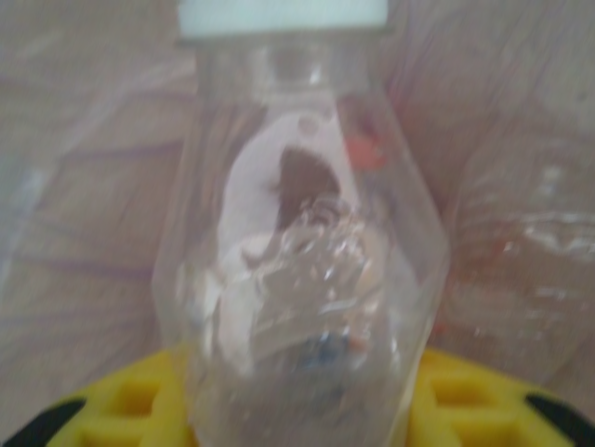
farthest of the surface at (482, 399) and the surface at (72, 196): surface at (72, 196)
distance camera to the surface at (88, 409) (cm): 6.1
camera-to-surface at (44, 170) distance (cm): 17.5
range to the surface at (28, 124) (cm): 16.6
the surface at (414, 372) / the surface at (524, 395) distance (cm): 1.9
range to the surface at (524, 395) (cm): 6.3
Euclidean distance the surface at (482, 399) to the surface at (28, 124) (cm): 20.2
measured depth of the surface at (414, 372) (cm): 7.2
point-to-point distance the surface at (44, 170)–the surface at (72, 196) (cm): 1.7
